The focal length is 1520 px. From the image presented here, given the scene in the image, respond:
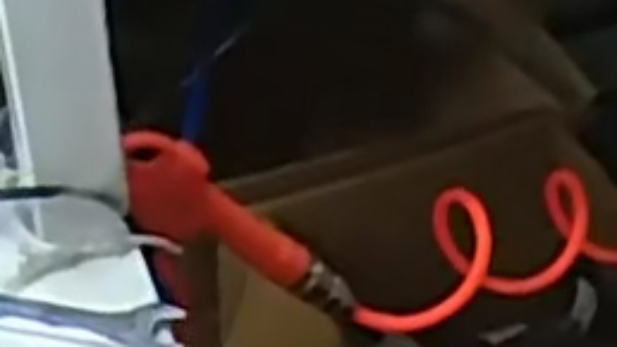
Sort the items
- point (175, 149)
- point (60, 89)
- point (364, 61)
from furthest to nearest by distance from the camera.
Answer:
point (364, 61), point (175, 149), point (60, 89)

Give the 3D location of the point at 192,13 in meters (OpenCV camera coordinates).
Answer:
(-0.098, -0.136, 1.283)

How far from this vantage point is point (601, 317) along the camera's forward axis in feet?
4.090

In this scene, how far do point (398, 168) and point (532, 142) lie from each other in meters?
0.112

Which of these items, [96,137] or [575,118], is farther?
[575,118]

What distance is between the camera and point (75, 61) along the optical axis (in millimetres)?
601

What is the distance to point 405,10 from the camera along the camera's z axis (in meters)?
1.266

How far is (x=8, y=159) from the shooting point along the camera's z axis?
2.137 ft

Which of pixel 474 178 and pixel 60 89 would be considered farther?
pixel 474 178

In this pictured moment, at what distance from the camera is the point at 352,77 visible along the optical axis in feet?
4.471

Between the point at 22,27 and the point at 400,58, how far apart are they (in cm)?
75.9

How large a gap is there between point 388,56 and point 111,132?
0.720m

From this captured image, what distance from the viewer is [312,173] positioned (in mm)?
1164

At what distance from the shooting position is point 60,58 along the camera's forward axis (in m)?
0.600

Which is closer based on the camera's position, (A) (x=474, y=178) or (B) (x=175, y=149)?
(B) (x=175, y=149)

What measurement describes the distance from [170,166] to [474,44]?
607 mm

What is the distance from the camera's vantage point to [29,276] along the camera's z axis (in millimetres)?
635

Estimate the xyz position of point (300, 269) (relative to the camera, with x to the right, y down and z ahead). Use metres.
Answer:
(-0.004, 0.049, 0.777)

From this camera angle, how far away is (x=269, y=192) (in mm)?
1172

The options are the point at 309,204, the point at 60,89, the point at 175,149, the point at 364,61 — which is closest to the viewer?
the point at 60,89

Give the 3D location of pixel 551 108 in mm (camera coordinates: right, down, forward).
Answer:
(193, -51, 1200)

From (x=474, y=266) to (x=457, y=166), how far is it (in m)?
0.289

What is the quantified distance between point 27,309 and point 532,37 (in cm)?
68.5
